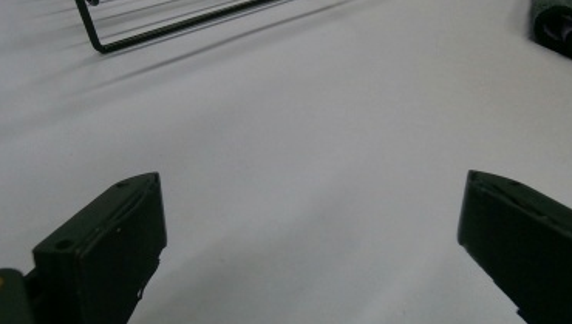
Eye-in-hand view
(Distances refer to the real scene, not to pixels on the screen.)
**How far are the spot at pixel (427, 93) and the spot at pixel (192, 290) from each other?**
17.7 centimetres

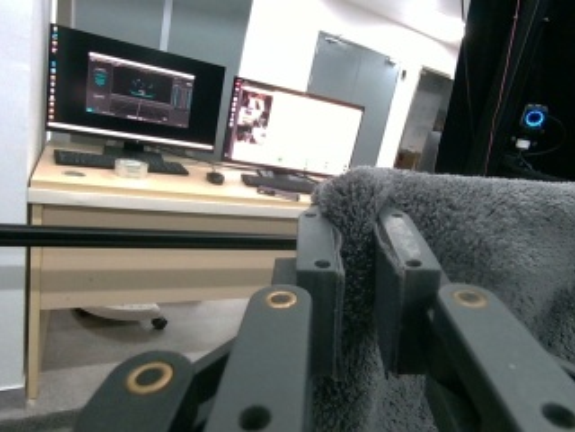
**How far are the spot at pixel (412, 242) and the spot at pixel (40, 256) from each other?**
129.8 centimetres

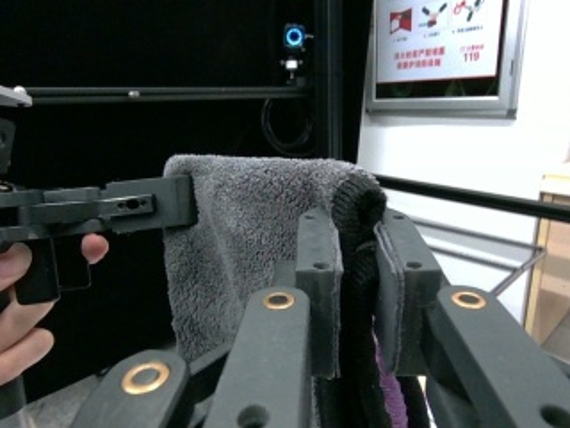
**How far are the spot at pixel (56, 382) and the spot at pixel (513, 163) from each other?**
165.3 centimetres

